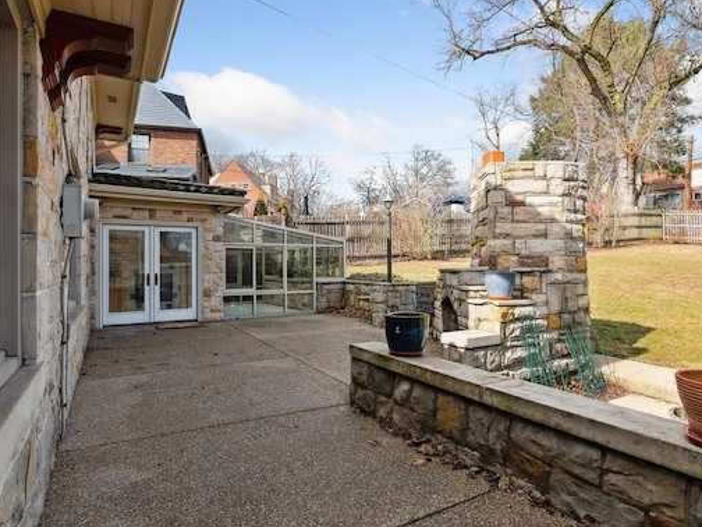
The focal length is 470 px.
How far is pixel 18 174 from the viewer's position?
204cm

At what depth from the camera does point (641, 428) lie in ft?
6.82

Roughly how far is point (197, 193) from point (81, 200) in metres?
5.34

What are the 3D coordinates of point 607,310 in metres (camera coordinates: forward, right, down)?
(8.70, 4.78, 0.87)

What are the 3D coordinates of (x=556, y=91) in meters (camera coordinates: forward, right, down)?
(20.96, 9.14, -7.65)

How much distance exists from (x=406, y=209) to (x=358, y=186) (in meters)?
16.7

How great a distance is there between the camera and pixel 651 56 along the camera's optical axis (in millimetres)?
17149

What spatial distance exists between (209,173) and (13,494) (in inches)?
1037

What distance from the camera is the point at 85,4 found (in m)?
2.63

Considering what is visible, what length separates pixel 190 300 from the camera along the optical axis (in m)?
9.23

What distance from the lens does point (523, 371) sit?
581cm

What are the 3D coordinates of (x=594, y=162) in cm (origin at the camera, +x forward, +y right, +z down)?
(1916, 991, -411)

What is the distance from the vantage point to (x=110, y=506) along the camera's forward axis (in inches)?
98.0

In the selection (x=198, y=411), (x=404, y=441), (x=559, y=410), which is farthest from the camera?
(x=198, y=411)

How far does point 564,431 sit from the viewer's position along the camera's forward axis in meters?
2.36

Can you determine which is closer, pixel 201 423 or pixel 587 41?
pixel 201 423

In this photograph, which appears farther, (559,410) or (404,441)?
(404,441)

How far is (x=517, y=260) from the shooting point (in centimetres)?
618

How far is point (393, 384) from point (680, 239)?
51.6 feet

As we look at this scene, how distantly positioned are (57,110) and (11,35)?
1.11 meters

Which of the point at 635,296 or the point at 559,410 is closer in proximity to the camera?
the point at 559,410

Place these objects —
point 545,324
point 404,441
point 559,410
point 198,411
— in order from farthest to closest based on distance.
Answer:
point 545,324
point 198,411
point 404,441
point 559,410

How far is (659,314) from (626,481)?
7323 millimetres
